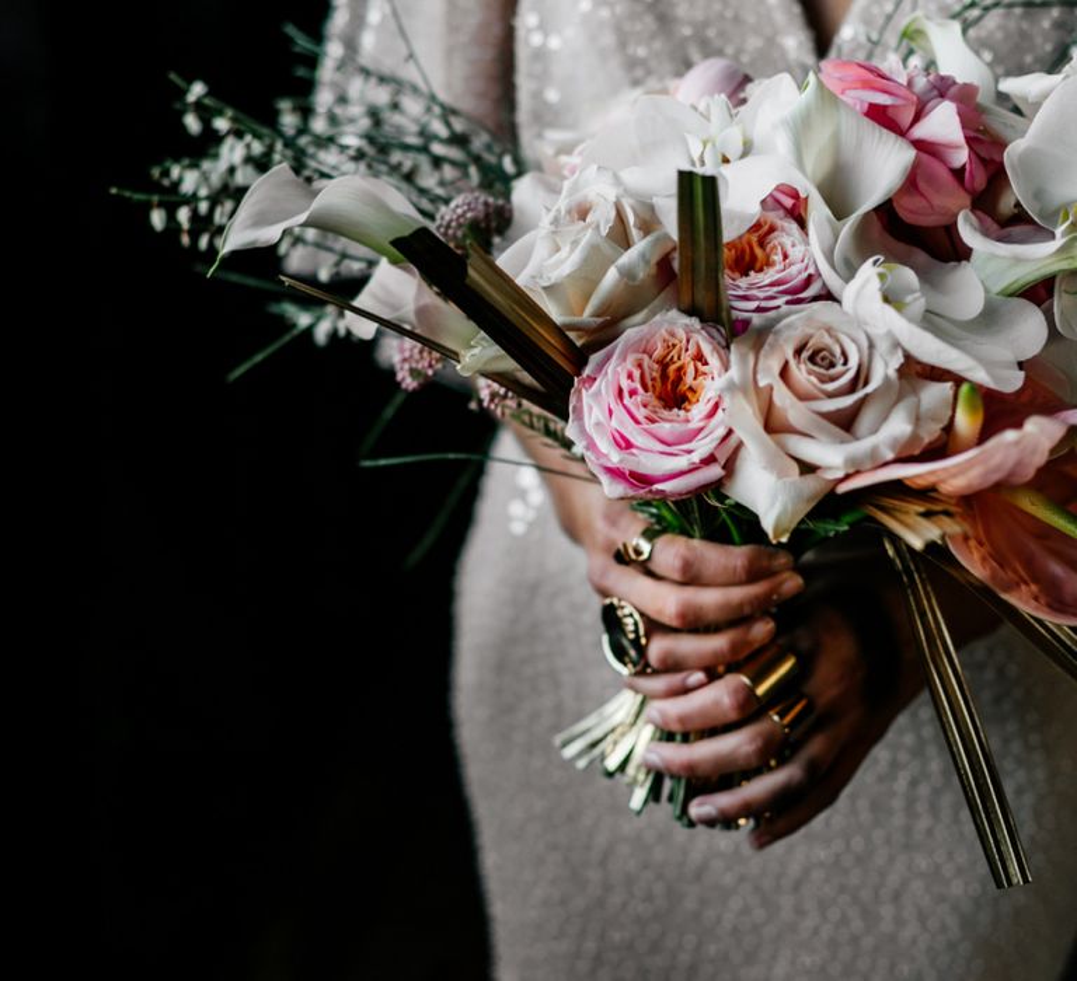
* **breadth of the ring on finger near 769,671:** 0.9in.
* **sensor-to-gold ring near 624,636 distance:** 29.1in.
* **the gold ring near 624,636 grasp width:** 0.7in.
* **the gold ring near 624,636 length:** 1.3in.
* **estimated depth of the ring on finger near 769,671:** 27.9in.
